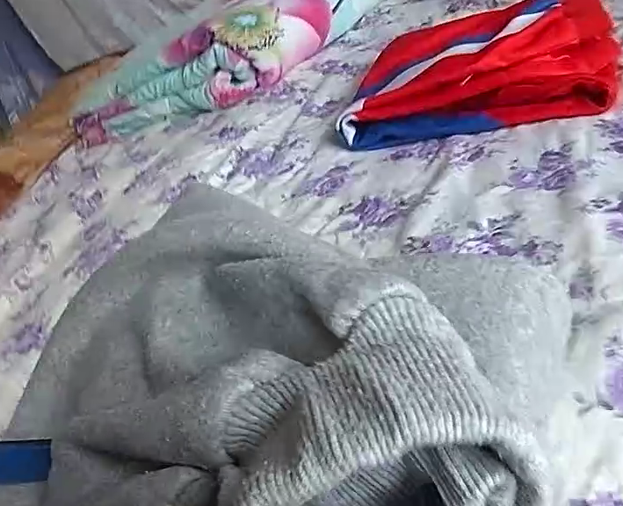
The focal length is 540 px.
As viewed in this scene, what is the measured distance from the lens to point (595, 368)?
173 mm

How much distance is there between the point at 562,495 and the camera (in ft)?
0.459

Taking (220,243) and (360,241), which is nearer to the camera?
(220,243)

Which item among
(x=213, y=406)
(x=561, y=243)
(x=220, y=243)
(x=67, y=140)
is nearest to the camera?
(x=213, y=406)

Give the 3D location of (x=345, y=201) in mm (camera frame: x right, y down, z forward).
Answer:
(22, -34, 357)

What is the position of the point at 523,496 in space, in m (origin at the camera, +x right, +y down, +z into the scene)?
(0.049, 0.055, 0.109)

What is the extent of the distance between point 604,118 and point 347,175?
7.30 inches

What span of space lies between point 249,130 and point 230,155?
0.176ft

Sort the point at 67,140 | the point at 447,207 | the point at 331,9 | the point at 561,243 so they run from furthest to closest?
the point at 67,140, the point at 331,9, the point at 447,207, the point at 561,243

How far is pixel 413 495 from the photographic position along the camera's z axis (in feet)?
0.357

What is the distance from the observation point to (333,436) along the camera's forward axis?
10.7 cm

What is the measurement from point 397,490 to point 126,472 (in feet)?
0.284

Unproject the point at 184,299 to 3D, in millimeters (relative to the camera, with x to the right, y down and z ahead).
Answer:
(-44, 16, 186)

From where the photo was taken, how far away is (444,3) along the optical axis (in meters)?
0.712

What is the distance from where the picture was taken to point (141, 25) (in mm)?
1135

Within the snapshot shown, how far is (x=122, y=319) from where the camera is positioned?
0.676 ft

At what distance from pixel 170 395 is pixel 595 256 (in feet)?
0.614

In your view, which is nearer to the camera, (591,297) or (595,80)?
(591,297)

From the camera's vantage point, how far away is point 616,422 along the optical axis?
0.152m

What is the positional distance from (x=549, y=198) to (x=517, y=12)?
0.778 ft

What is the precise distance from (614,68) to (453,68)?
12.4cm

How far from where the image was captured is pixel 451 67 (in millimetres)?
389
